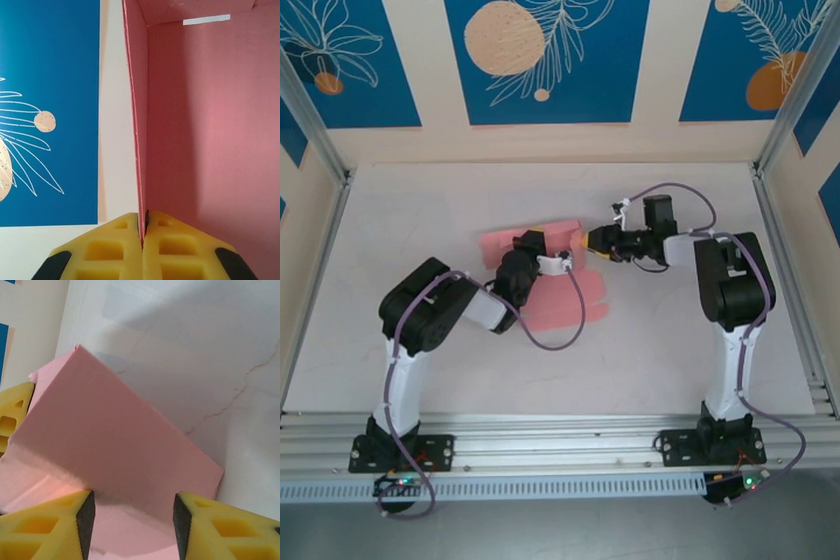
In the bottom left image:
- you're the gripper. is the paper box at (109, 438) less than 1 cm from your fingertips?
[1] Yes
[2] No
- 2
